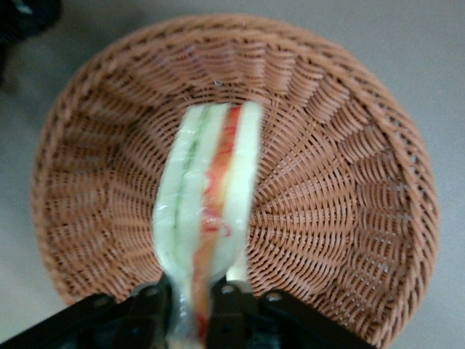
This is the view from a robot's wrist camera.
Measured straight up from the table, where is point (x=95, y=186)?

0.8in

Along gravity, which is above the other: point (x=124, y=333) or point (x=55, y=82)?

point (x=124, y=333)

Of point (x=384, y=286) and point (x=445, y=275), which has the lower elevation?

point (x=445, y=275)

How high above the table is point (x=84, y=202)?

1.1in

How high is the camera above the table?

9.3in

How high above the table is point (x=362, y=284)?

1.2in

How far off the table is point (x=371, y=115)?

2.0in

